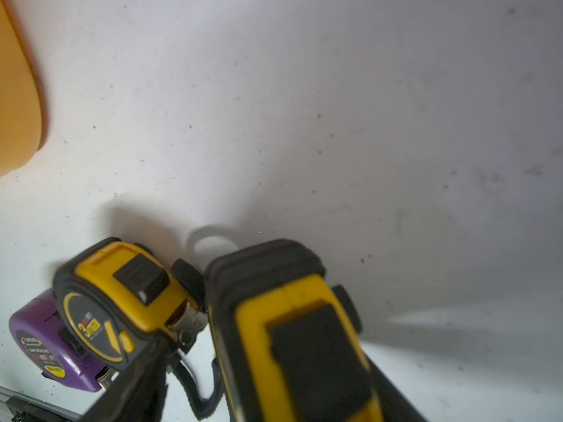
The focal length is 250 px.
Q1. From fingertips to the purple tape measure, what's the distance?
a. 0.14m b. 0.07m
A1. a

